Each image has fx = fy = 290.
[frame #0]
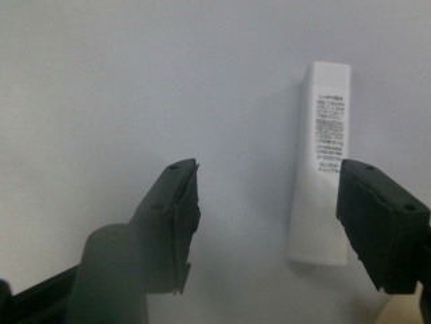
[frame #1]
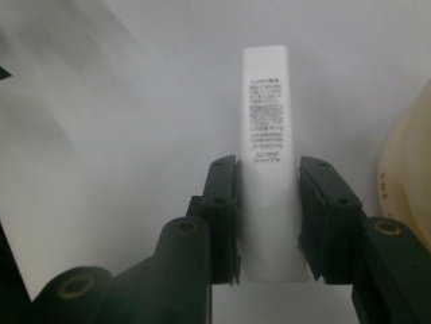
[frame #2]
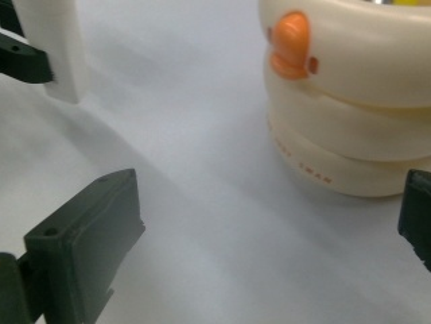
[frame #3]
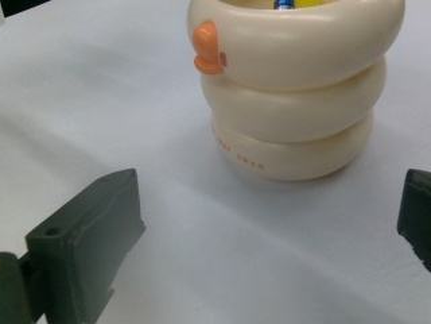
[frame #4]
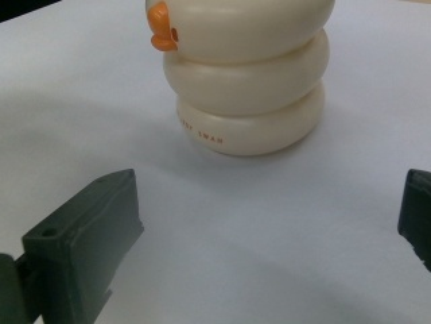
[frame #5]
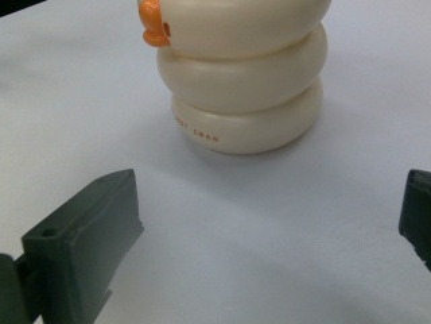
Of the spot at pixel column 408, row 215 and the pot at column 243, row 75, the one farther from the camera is the pot at column 243, row 75.
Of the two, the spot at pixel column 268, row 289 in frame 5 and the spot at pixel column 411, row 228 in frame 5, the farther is the spot at pixel column 268, row 289 in frame 5.
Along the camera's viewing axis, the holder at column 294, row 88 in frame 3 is 5 inches out.
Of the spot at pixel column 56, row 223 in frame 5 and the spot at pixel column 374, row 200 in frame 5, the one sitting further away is the spot at pixel column 374, row 200 in frame 5.
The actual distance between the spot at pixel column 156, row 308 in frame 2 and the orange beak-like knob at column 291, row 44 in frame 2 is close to 5 inches.
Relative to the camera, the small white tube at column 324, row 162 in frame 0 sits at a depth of 5 inches.
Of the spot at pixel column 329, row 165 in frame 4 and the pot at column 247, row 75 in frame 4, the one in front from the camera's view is the pot at column 247, row 75 in frame 4.
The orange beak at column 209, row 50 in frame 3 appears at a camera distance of 5 inches.
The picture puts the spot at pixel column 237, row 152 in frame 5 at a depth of 7 inches.
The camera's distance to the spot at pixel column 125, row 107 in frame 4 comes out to 10 inches.
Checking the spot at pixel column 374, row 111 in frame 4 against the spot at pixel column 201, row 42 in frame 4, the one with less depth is the spot at pixel column 201, row 42 in frame 4.
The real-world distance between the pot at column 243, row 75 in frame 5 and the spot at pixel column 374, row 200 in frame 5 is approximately 4 inches.
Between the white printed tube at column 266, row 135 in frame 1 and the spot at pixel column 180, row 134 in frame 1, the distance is 4 inches.
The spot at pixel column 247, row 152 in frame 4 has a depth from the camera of 7 inches.
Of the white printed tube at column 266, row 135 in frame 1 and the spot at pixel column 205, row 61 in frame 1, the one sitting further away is the spot at pixel column 205, row 61 in frame 1.
